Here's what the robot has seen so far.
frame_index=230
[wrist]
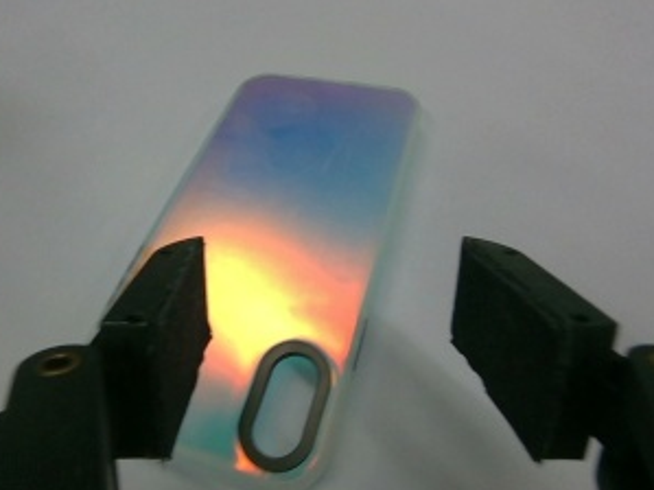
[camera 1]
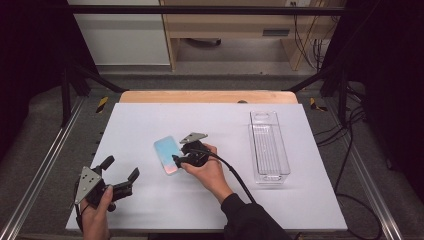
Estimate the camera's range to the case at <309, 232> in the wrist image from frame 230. Roughly 160 millimetres.
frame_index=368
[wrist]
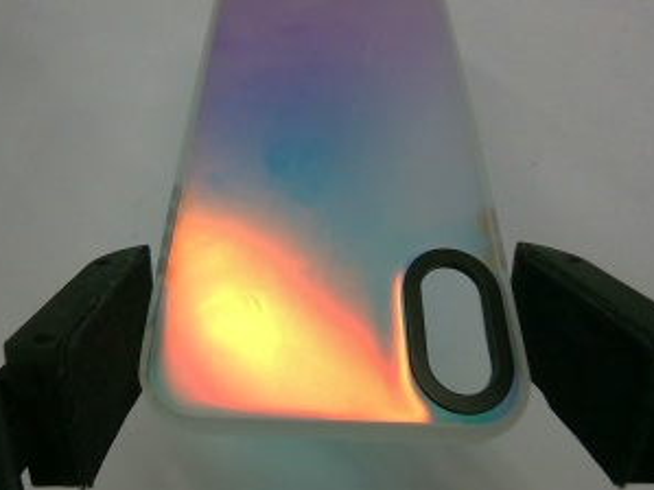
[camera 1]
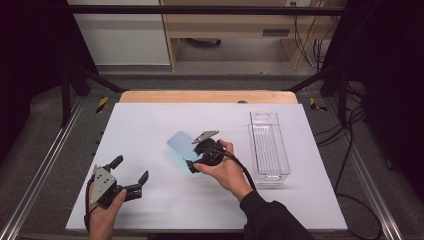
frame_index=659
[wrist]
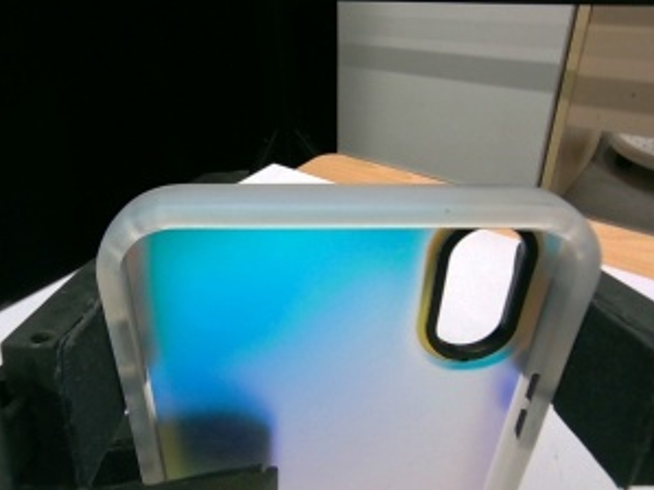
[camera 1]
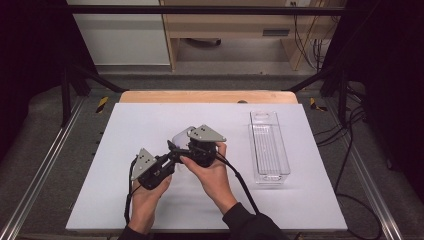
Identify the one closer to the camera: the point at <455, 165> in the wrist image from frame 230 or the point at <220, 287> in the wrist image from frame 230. Should be the point at <220, 287> in the wrist image from frame 230.
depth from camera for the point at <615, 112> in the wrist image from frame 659 The camera is 1269 millimetres from the point at <615, 112> in the wrist image from frame 659.
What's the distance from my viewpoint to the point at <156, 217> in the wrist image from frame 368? About 175 millimetres.
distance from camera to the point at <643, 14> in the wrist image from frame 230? I'd say 223 millimetres.
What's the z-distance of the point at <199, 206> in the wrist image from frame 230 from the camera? That's 167 millimetres.
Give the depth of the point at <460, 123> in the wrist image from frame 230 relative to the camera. It's roughly 187 millimetres from the lens.
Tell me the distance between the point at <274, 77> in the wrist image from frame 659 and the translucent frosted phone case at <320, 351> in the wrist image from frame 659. roughly 1475 millimetres
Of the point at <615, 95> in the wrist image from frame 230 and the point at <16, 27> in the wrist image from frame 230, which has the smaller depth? The point at <615, 95> in the wrist image from frame 230 is in front.
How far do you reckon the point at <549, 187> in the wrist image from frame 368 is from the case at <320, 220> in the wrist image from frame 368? I get 136 millimetres.
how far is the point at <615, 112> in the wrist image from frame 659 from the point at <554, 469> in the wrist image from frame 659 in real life roughly 1283 millimetres
